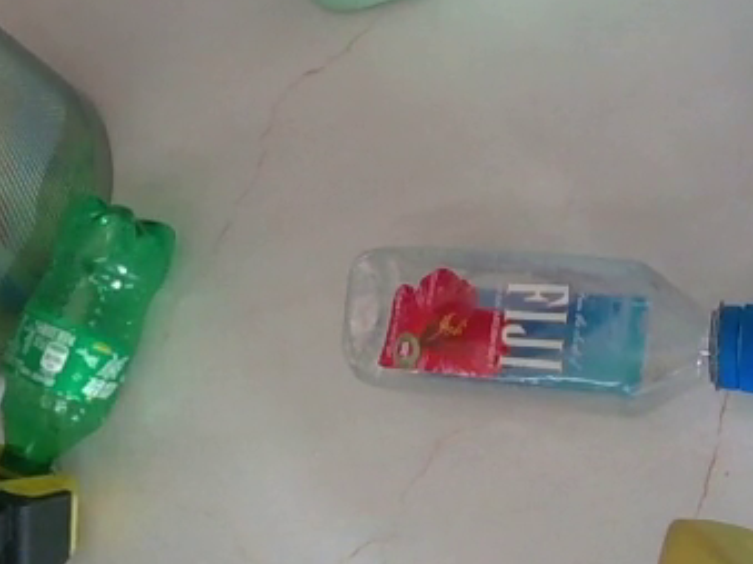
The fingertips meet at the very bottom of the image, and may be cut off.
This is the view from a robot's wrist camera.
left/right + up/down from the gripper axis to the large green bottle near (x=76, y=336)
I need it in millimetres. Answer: 111 to the left, 155 down
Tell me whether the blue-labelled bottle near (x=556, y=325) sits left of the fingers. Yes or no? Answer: no
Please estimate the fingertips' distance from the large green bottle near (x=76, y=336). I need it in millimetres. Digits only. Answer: 345
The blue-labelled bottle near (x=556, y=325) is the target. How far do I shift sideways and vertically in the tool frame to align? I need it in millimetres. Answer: 89 to the right, 92 down
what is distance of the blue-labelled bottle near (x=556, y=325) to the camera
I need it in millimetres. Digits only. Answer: 310
